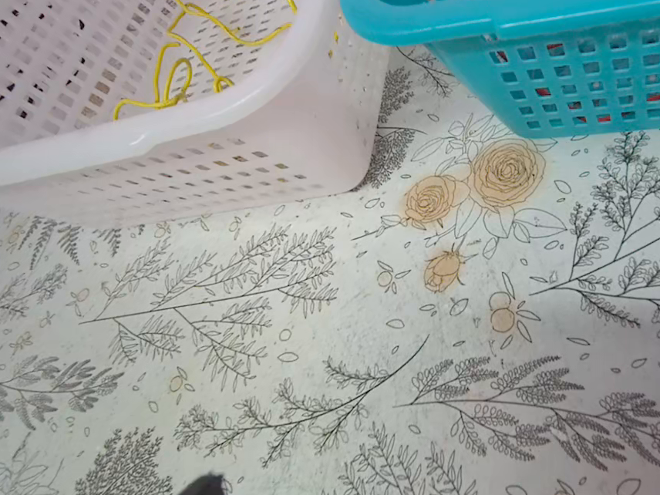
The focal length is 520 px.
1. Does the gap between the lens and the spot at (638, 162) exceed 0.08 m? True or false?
True.
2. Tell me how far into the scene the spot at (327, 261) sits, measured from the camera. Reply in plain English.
The distance from the camera to the spot at (327, 261) comes out to 0.277 m.
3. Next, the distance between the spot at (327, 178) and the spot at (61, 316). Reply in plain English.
The Euclidean distance from the spot at (327, 178) to the spot at (61, 316) measures 0.196 m.
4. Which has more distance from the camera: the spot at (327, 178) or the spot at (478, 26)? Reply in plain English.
Looking at the spot at (478, 26) and the spot at (327, 178), the one further back is the spot at (327, 178).
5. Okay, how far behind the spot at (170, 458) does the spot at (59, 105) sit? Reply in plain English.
The spot at (59, 105) is more remote from the camera than the spot at (170, 458) by 0.112 m.
